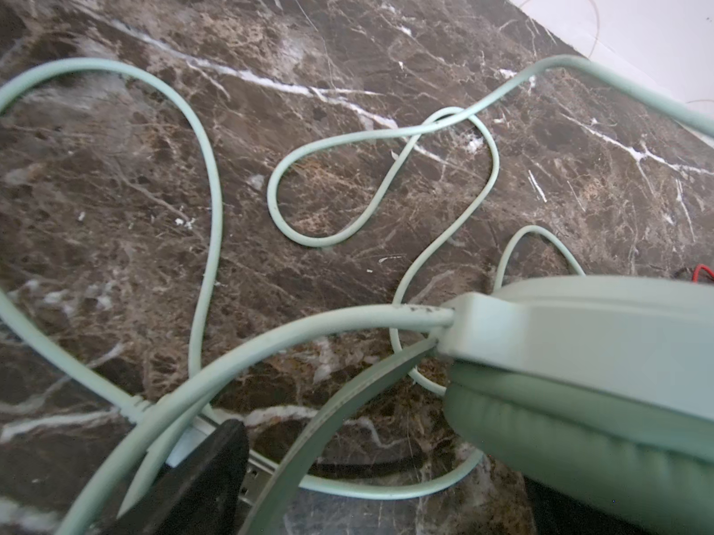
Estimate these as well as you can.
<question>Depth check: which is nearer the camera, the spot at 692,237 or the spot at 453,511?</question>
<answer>The spot at 453,511</answer>
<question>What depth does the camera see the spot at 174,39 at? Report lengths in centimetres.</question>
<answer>About 16.2 centimetres</answer>
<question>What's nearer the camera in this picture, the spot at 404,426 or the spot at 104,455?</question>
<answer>The spot at 104,455</answer>
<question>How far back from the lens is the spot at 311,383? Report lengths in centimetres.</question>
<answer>About 13.5 centimetres</answer>
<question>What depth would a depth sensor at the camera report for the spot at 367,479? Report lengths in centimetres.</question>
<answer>About 13.1 centimetres</answer>
